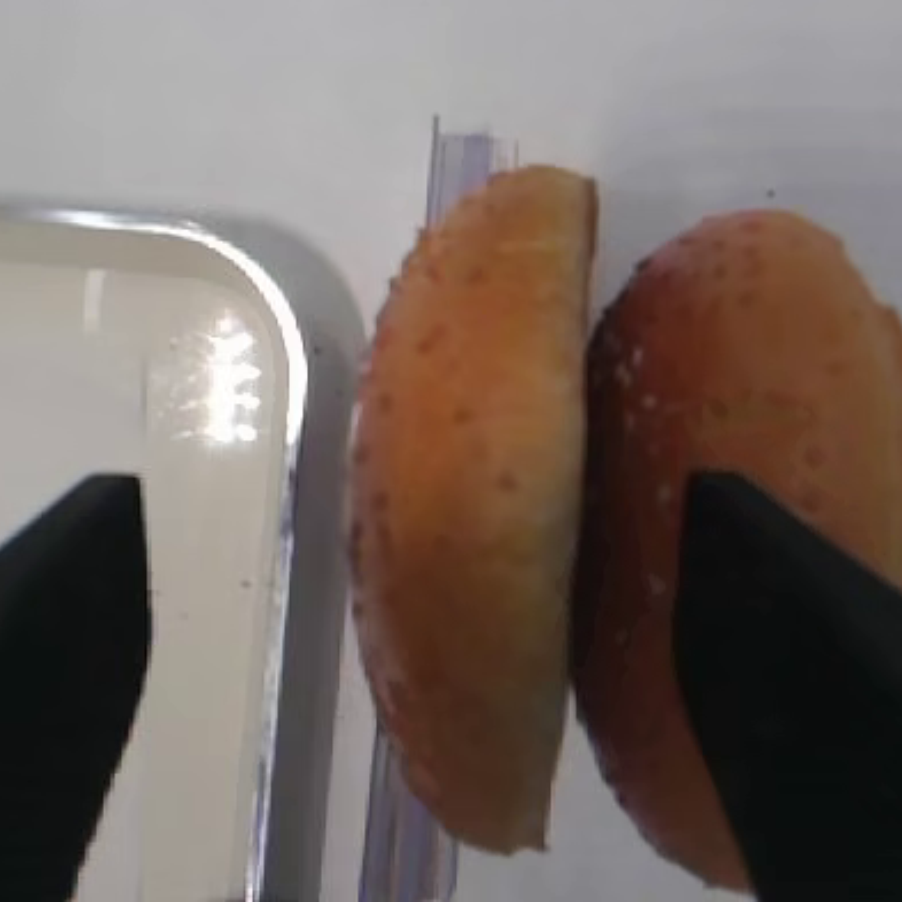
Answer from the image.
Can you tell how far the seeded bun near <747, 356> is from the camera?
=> Approximately 13.7 centimeters
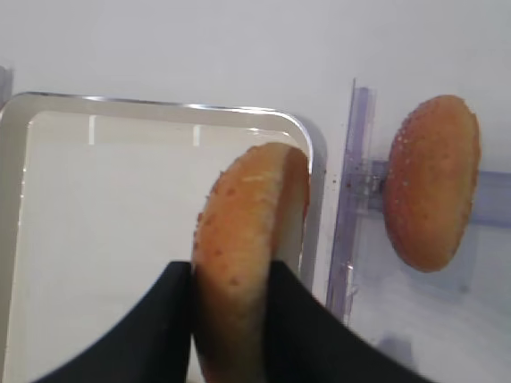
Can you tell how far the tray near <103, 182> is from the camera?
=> Approximately 35.0 centimeters
